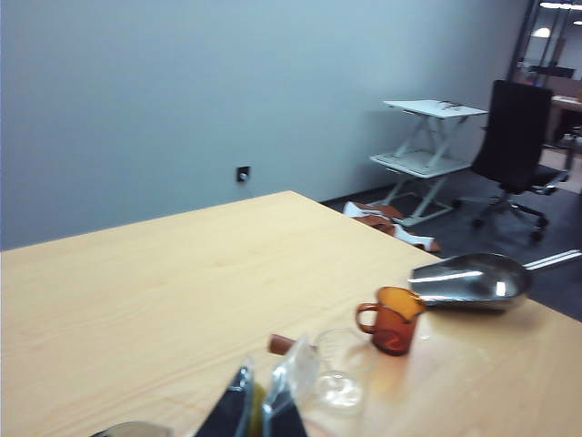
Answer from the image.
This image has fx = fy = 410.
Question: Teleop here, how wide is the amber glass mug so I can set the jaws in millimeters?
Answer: 67

